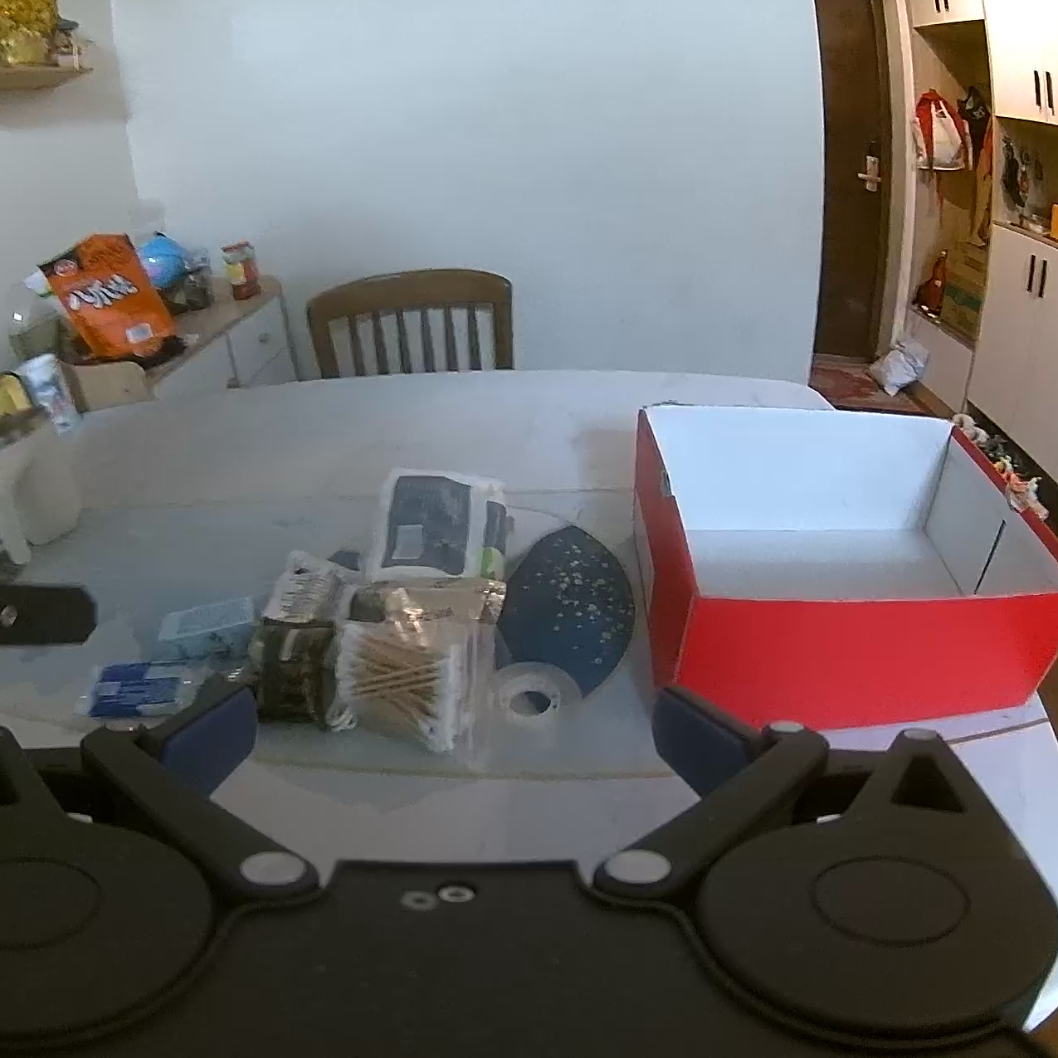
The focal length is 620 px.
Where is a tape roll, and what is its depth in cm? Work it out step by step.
Location: (529, 677)
Edge pixels: (495, 693), (580, 693)
Span in the image = 580 − 495 = 85 px
Real span ≈ 4.6 cm
Depth = focal length × real span ÷ span in the image = 620 × 4.6 ÷ 85 = 33.6 cm
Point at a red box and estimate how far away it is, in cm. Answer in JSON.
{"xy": [837, 568], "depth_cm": 38.8}
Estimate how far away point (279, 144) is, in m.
1.433
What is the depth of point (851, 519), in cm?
42.3
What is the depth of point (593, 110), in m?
1.252
